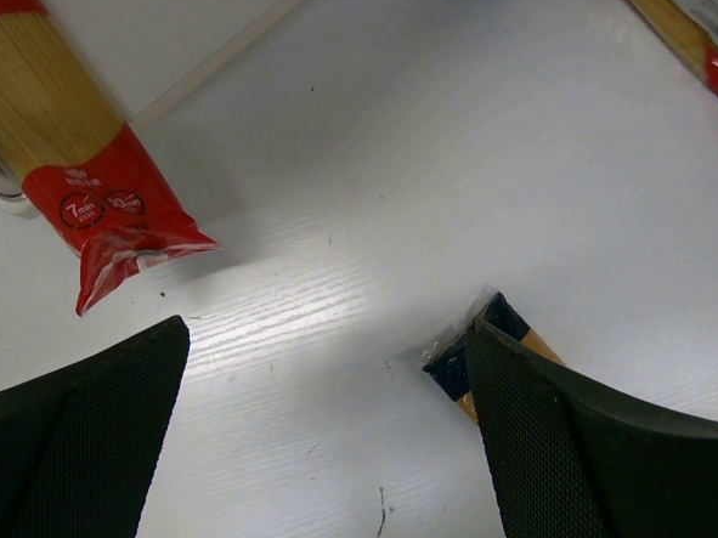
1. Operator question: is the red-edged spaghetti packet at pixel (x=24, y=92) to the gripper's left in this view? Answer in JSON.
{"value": true}
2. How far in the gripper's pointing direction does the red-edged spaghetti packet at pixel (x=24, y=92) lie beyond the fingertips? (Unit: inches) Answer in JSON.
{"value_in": 6.2}
